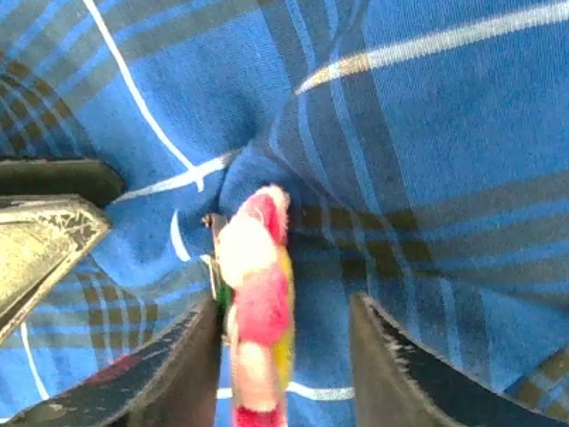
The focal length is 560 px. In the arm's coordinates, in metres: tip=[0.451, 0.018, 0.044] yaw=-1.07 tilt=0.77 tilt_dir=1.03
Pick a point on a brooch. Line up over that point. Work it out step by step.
Brooch: at (254, 307)
Where the gripper would land: (285, 303)
Gap right in the picture ≈ -0.001 m
Gap up in the picture ≈ 0.005 m
Picture right, in the arm's axes = (cos(yaw), sin(yaw)) = (cos(-1.07), sin(-1.07)) = (0.480, -0.877)
Picture up, in the arm's axes = (-sin(yaw), cos(yaw)) = (0.877, 0.480)
Move = gap right × picture right + gap up × picture up = -0.001 × (0.480, -0.877) + 0.005 × (0.877, 0.480) = (0.004, 0.003) m
Target = tip + move = (0.451, 0.018) + (0.004, 0.003) = (0.455, 0.021) m
Distance to move = √(0.004² + 0.003²) = 0.005 m
Lined up already (within 0.02 m)? 0.005 < 0.02, so yes
